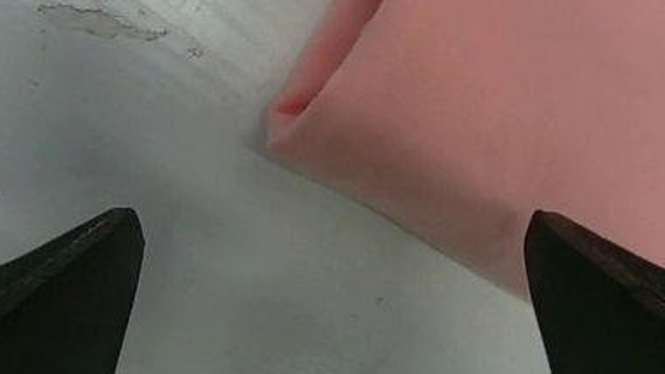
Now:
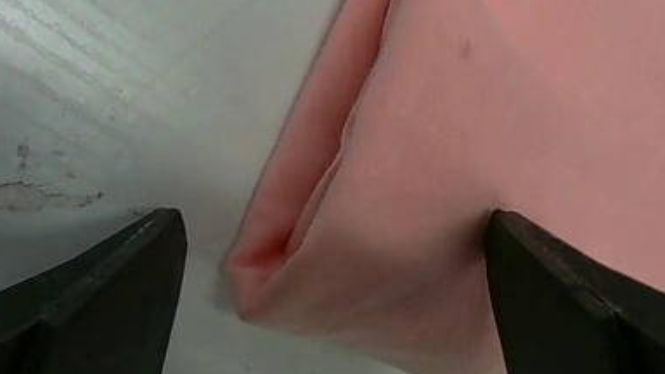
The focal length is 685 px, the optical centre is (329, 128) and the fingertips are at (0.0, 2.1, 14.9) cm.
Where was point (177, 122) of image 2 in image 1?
out of view
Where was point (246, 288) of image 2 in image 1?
[273, 132]
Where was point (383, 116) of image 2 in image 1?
[413, 1]
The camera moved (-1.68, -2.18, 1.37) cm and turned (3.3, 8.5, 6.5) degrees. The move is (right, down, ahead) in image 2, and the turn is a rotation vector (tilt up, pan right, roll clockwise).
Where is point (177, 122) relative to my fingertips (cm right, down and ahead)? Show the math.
In image 1: out of view, so can't triangulate
Depth by eye ≈ 15.0 cm
Right of the camera = (x − centre x) × depth / focal length = (177 − 329) × 15.0 / 685 = -3.3 cm
Down from the camera = (y − centre y) × depth / focal length = (122 − 128) × 15.0 / 685 = -0.1 cm
From the fingertips = (right, down, depth) − fingertips = (-3.3, -0.1, 15.0) − (0.0, 2.1, 14.9) = (-3.3, -2.2, 0.1) cm
Would the fingertips close on that exact spot? no
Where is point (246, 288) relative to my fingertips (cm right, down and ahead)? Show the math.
In image 1: (273, 132)
Lens distortion: small
With the camera's turn undone = (273, 132) rotated by (-3.3, -8.5, -6.5) degrees = (172, 184)
Disparity in y = 184 − 288 = -104 px
Pixels from centre = 184 − 128 = 56 px
Depth = (focal length × move down − pixels from centre × move ahead) / disparity = (685 × (-2.18) − 56 × 1.37) / (-104) = (-1493.3 − 76.72) / (-104) = -1570.02 / (-104) = 15.1 cm
Right of the camera = (x − centre x) × depth / focal length = (246 − 329) × 15.1 / 685 = -1.8 cm
Down from the camera = (y − centre y) × depth / focal length = (288 − 128) × 15.1 / 685 = 3.5 cm
From the fingertips = (right, down, depth) − fingertips = (-1.8, 3.5, 15.1) − (0.0, 2.1, 14.9) = (-1.8, 1.4, 0.2) cm
Would the fingertips close on that exact spot? maybe
